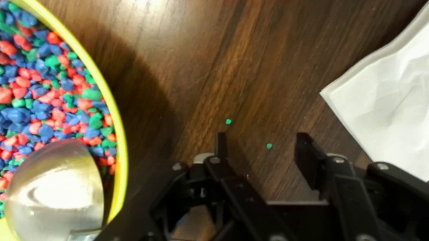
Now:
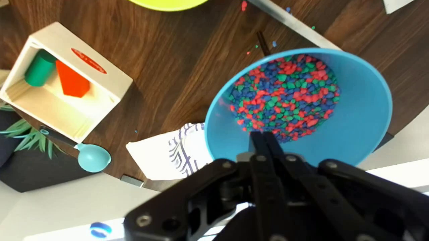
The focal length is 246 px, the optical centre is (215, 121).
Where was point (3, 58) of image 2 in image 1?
out of view
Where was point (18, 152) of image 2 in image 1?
out of view
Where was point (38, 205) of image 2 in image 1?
out of view
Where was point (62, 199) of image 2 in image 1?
out of view
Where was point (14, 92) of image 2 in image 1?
out of view
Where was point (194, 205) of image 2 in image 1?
on the gripper
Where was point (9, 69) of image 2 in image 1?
out of view
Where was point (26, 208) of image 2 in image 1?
out of view
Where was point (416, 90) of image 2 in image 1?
out of view
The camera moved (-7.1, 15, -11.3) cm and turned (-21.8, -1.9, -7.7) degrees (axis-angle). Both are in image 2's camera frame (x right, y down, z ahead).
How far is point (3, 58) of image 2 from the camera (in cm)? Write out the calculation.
Match in image 1: out of view, so can't triangulate
Depth ≈ 40.1 cm
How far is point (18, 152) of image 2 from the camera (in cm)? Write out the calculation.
Match in image 1: out of view, so can't triangulate
Depth ≈ 143.5 cm
